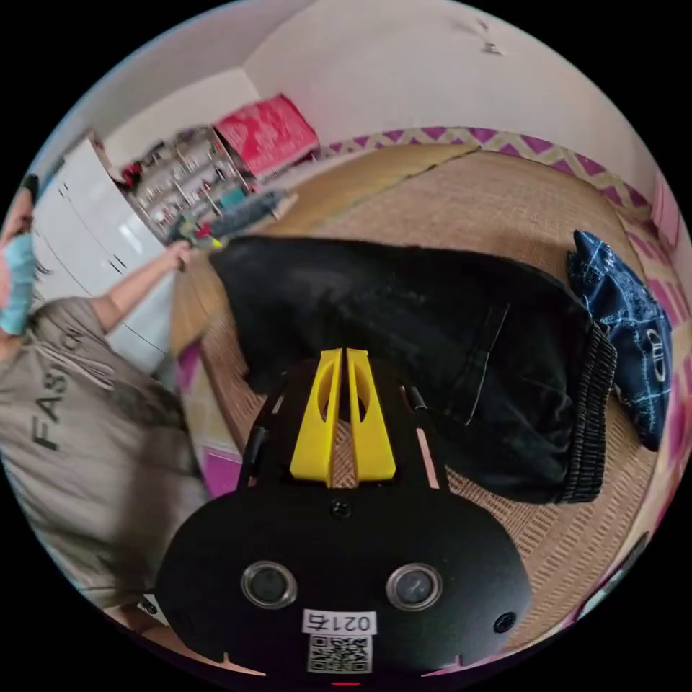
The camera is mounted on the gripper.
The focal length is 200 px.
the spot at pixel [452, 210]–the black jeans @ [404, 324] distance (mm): 639
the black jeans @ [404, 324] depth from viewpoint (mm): 414
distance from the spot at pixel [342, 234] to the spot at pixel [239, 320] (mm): 516
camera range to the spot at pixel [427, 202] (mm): 706
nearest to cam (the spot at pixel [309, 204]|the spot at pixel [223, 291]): spot at pixel [223, 291]
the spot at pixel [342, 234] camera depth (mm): 743
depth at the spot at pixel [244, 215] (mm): 993
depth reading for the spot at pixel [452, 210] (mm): 638
